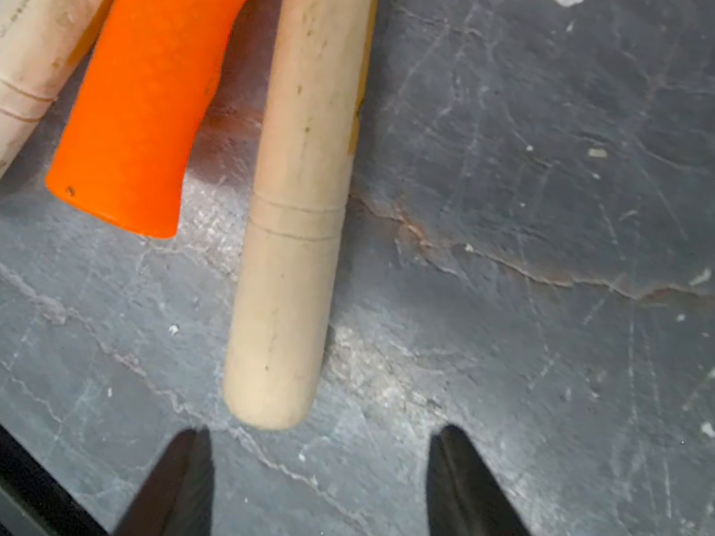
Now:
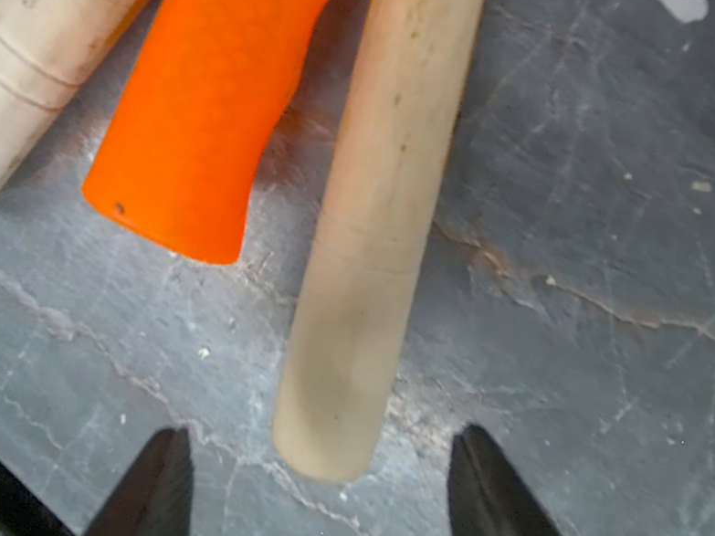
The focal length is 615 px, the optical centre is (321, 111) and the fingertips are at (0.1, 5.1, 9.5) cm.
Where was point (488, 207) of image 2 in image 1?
[408, 184]
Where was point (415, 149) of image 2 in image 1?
[318, 130]
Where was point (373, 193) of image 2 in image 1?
[285, 170]
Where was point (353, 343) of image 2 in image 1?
[278, 304]
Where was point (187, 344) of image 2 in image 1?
[159, 322]
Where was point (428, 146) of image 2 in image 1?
[330, 127]
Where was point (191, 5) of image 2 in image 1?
[121, 23]
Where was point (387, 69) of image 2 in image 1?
[291, 64]
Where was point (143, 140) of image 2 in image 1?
[89, 135]
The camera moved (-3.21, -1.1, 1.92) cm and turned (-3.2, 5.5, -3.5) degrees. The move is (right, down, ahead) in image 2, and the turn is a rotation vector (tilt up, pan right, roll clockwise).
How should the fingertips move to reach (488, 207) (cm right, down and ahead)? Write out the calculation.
In image 1: (408, 184)
Lens distortion: small
Corrected for the turn = (408, 184) rotated by (3.2, -5.5, 3.5) degrees = (345, 152)
Shift in x = 345 - 488 = -143 px
Pixels from centre = 345 - 321 = 24 px
Depth = (focal length * move right - pixels from centre * move ahead) / shift = (615 * (-3.21) - 24 * 1.92) / (-143) = (-1974.15 - 46.08) / (-143) = -2020.23 / (-143) = 14.1 cm
Right of the camera ~ 3.8 cm
Down from the camera ~ 2.0 cm
From the fingertips = (right, down, depth) - fingertips = (3.8, 2.0, 14.1) - (0.1, 5.1, 9.5) = (3.7, -3.1, 4.6) cm
Would closing now pinch that exact spot? no
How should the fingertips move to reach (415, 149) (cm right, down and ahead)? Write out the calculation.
In image 1: (318, 130)
Lens distortion: small
Corrected for the turn = (318, 130) rotated by (3.2, -5.5, 3.5) degrees = (259, 94)
Shift in x = 259 - 415 = -156 px
Pixels from centre = 259 - 321 = -62 px
Depth = (focal length * move right - pixels from centre * move ahead) / shift = (615 * (-3.21) - (-62) * 1.92) / (-156) = (-1974.15 - (-119.04)) / (-156) = -1855.11 / (-156) = 11.9 cm
Right of the camera = (x - centre x) * depth / focal length = (415 - 321) * 11.9 / 615 = 1.8 cm
Down from the camera = (y - centre y) * depth / focal length = (149 - 111) * 11.9 / 615 = 0.7 cm
From the fingertips = (right, down, depth) - fingertips = (1.8, 0.7, 11.9) - (0.1, 5.1, 9.5) = (1.7, -4.4, 2.4) cm
Would closing now pinch that exact spot? no
